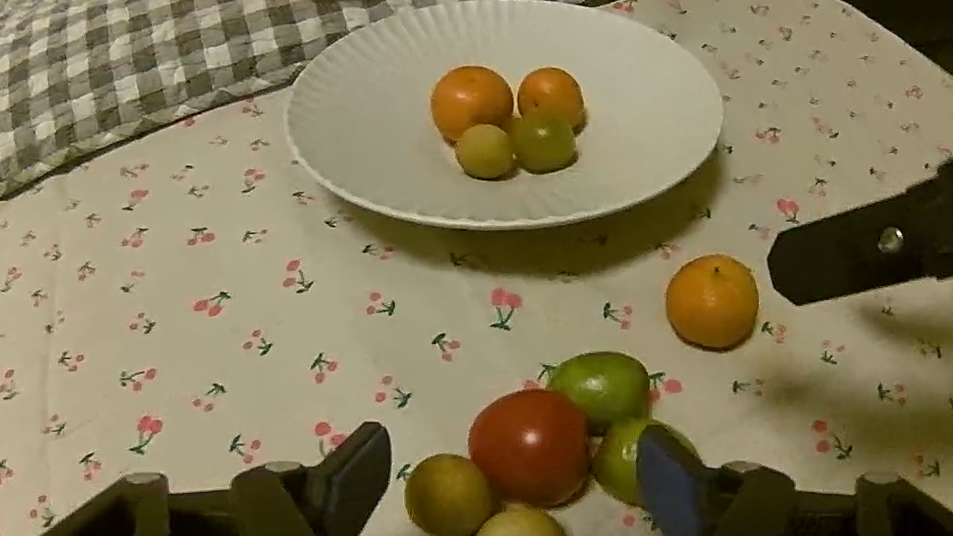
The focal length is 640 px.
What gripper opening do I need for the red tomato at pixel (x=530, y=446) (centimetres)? Roughly 3.7 centimetres.
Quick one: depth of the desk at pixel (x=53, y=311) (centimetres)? Roughly 25.4 centimetres.
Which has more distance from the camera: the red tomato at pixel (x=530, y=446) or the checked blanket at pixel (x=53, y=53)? The checked blanket.
